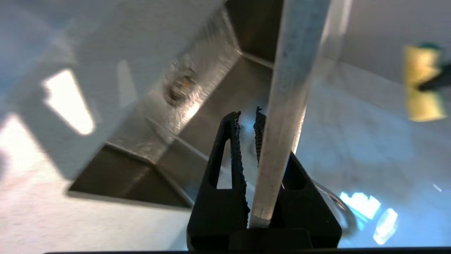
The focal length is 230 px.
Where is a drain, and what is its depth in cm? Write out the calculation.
Pixel: (180, 87)
Edge pixels: (168, 103), (195, 72)
Apparent span = sqrt((195 - 168)**2 + (103 - 72)**2) = 41 px
Actual span ~ 12.0 cm
Depth = focal length * actual span / apparent span = 230 * 12.0 / 41 = 67.3 cm
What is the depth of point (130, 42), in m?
0.25
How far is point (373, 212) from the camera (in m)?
0.61
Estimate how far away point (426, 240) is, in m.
0.55
